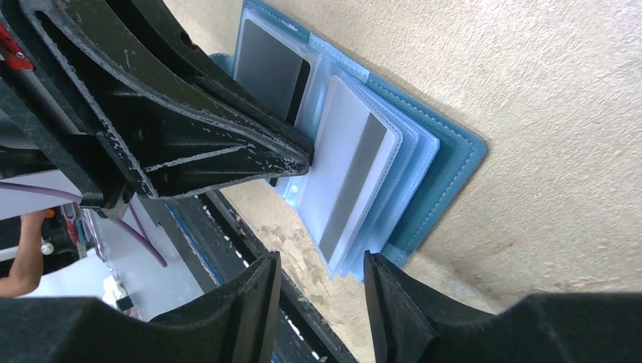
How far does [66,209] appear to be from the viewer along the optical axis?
1.043 m

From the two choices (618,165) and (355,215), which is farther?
(355,215)

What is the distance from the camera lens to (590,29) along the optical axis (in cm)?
9.4

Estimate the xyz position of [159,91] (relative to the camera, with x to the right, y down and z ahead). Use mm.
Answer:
(-63, -35, 122)

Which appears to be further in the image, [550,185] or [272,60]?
[272,60]

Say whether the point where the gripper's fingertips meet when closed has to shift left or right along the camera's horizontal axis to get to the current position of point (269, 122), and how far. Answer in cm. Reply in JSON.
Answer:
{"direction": "left", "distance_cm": 2.6}

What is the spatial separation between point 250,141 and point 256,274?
0.076 metres

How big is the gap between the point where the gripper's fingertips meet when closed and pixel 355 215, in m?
0.027

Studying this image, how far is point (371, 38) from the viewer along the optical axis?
0.144 m

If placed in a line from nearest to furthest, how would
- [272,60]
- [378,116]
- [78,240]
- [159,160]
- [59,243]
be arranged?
1. [378,116]
2. [159,160]
3. [272,60]
4. [78,240]
5. [59,243]

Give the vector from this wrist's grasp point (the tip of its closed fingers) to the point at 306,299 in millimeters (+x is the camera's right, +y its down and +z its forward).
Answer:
(-12, 48, 94)

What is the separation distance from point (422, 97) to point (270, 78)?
0.088 metres

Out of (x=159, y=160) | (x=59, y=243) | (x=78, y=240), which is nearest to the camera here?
(x=159, y=160)

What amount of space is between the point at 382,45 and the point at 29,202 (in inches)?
44.12

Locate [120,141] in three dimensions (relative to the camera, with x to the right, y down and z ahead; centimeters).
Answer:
(-8.6, -1.9, 13.6)

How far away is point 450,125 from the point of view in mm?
128

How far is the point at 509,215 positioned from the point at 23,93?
0.588ft

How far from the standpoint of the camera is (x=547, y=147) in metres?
0.109

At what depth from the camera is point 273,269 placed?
0.409 ft

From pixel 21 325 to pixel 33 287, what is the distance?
1.701 meters

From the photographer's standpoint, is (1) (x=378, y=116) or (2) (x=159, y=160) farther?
(2) (x=159, y=160)

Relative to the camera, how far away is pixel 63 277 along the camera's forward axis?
6.008 ft

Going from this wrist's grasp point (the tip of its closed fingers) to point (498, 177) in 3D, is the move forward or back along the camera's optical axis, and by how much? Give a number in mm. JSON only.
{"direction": "back", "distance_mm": 23}

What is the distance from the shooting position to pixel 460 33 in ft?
0.389

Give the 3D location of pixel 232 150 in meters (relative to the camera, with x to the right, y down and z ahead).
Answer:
(-0.046, -0.017, 0.160)

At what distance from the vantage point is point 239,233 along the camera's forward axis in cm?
28.7

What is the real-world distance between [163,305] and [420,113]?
530mm
